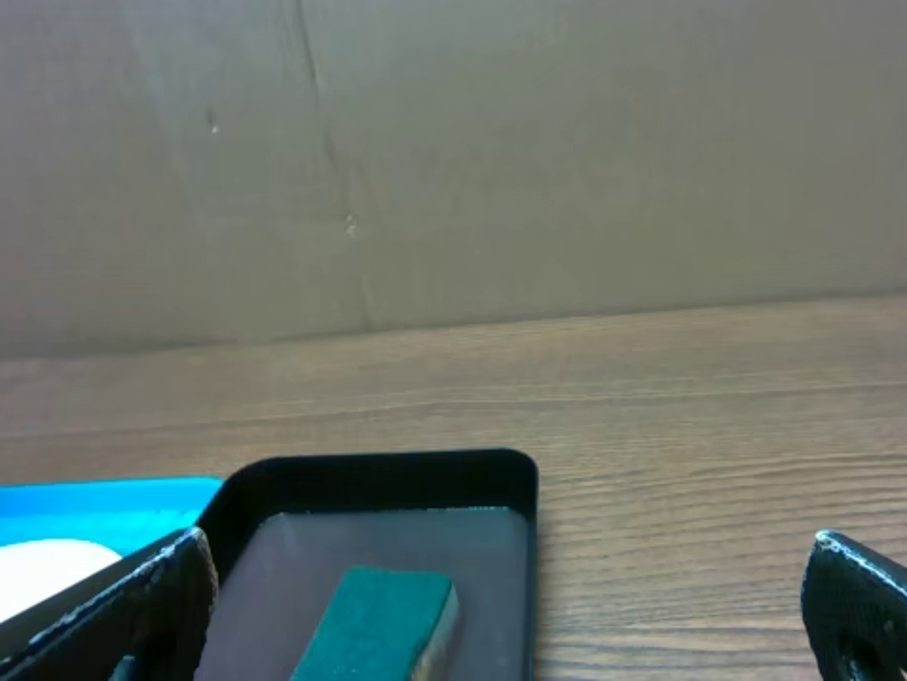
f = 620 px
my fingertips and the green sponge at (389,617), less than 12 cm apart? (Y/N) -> N
